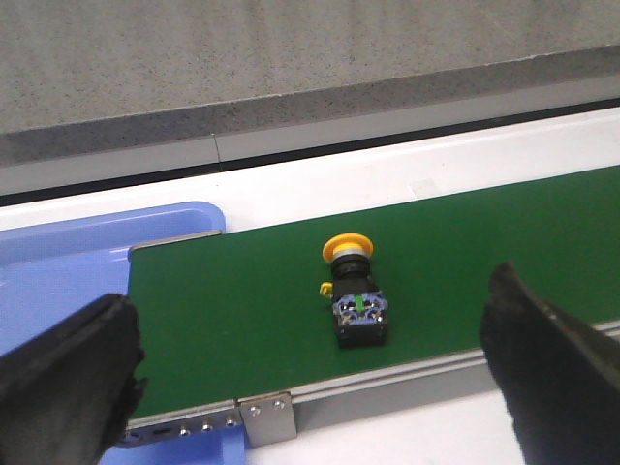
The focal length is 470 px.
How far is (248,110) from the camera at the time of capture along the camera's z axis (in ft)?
1.72

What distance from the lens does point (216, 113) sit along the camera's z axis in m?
0.52

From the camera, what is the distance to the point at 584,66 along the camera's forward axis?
0.56 m

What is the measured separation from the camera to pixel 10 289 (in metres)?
0.46

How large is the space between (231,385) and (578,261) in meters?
0.27

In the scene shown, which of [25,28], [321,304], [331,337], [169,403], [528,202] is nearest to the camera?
[169,403]

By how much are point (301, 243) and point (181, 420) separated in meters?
0.16

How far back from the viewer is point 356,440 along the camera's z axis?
347 mm

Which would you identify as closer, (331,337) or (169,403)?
(169,403)

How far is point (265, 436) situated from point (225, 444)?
29mm

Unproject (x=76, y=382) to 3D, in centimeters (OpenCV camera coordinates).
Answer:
(-3.7, 2.7, 7.5)

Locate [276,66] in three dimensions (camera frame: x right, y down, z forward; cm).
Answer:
(-4.1, -17.2, 56.7)

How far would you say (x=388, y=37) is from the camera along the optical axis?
0.60 metres

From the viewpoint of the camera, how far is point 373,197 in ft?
1.74

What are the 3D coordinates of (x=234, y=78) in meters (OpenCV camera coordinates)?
(-0.087, -0.152, 0.549)

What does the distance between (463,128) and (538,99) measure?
9.5 centimetres

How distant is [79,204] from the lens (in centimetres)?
54.2

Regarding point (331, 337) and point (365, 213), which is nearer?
point (331, 337)

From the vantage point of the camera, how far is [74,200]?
54.8cm

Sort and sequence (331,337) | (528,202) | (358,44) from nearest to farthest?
(331,337), (528,202), (358,44)

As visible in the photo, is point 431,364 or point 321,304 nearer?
point 431,364

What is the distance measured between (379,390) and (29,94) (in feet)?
1.61
